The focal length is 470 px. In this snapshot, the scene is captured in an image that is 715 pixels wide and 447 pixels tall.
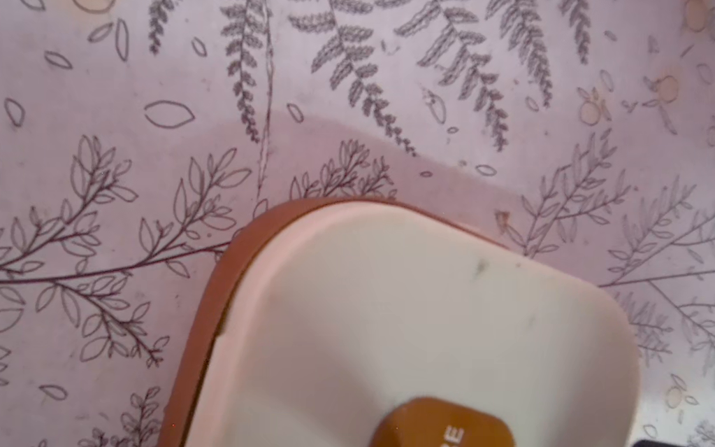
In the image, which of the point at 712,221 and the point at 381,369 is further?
the point at 712,221

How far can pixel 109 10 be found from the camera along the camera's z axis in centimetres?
8.5

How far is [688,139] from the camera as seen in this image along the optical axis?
0.571 feet

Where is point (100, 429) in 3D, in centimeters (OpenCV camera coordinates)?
(-5.4, 4.1, 9.1)

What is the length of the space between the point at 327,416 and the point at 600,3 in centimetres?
13.2

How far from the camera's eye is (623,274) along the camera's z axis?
16.4cm

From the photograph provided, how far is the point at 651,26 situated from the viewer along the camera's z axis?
0.528 ft

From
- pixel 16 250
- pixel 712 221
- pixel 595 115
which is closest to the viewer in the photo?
pixel 16 250

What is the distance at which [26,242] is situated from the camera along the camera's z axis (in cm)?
8.0

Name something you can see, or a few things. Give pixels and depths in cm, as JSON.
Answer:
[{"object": "closed case", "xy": [398, 330], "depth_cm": 9.4}]

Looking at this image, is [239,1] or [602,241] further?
[602,241]

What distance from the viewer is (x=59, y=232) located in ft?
0.273

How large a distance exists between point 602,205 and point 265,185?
0.344 feet

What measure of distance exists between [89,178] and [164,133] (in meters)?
0.017

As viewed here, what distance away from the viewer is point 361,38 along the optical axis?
113mm

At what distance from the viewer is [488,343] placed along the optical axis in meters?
0.107

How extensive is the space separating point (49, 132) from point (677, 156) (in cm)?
18.1

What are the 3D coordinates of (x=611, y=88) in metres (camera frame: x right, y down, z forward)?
(0.071, -0.037, 0.155)
